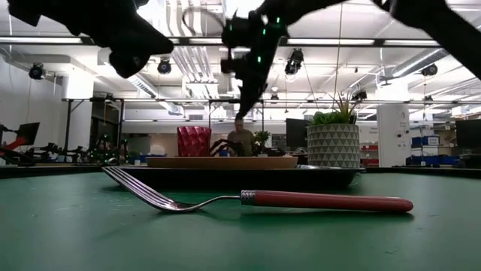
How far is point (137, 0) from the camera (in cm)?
35.8
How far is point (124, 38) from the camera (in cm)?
30.1
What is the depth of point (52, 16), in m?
0.318
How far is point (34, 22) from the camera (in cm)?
34.5
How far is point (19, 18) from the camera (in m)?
0.325
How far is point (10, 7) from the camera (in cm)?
31.6
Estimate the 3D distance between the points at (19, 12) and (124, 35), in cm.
15.6
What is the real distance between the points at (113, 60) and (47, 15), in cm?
9.0
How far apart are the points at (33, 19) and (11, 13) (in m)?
0.027
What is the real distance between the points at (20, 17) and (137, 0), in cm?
15.0
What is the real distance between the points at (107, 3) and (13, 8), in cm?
13.9
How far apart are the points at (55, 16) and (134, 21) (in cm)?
10.4
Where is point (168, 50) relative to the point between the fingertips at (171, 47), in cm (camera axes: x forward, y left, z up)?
-0.3, 0.3, -0.4
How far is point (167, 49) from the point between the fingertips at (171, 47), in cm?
0.7
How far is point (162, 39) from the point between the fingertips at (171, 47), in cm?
1.4
